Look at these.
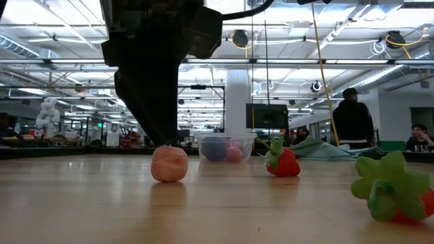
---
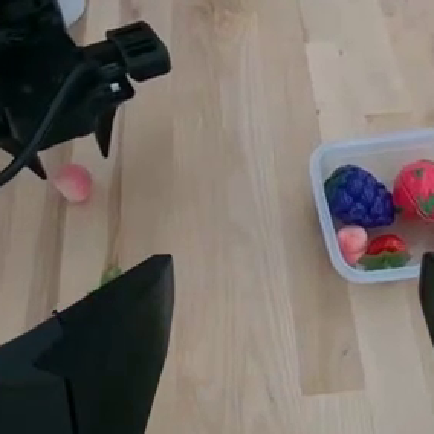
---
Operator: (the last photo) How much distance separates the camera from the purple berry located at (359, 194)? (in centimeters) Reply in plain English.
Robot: The camera sees the purple berry located at (359, 194) at a depth of 39.7 centimeters.
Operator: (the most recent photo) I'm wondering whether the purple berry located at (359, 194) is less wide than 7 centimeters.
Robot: Yes
